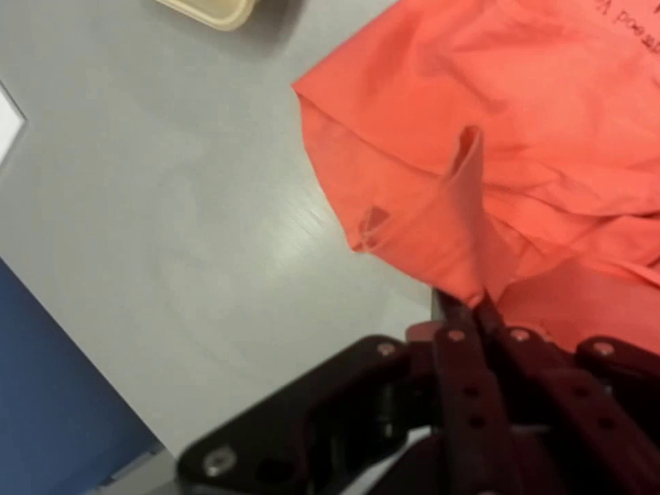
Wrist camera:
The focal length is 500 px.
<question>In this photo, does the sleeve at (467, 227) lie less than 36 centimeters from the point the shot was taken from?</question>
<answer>yes</answer>
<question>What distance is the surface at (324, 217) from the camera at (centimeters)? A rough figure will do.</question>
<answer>around 43 centimeters</answer>
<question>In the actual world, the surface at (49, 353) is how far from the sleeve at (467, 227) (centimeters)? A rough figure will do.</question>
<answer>around 85 centimeters</answer>
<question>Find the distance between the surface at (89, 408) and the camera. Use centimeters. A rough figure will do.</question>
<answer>around 81 centimeters</answer>
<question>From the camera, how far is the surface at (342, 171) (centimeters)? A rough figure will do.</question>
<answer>around 39 centimeters</answer>
